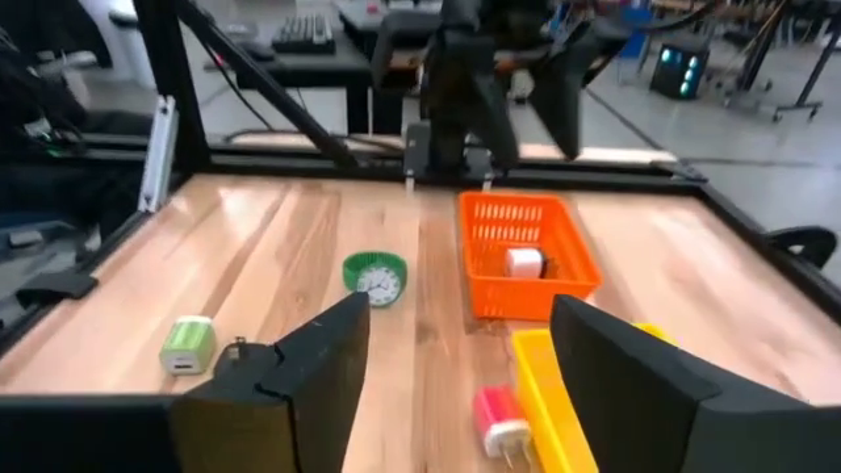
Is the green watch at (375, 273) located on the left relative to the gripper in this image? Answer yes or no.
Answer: Yes.
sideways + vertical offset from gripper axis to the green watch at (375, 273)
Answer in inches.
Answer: 2.1 in to the left, then 4.3 in down.
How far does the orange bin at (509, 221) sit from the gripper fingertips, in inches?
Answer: 15.4 in.
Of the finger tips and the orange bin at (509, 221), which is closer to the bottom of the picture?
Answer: The finger tips.
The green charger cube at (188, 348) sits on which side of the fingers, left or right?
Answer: Left.
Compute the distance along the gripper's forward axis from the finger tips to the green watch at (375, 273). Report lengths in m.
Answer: 0.255 m.
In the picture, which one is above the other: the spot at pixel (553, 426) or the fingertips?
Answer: The fingertips.
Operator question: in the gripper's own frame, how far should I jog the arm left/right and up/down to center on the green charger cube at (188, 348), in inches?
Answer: 7.2 in to the left, then 5.1 in down.
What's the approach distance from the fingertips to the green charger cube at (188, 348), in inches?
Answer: 6.6 in.
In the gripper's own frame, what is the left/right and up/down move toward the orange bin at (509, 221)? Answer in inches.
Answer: 3.5 in to the right, then 3.8 in down.
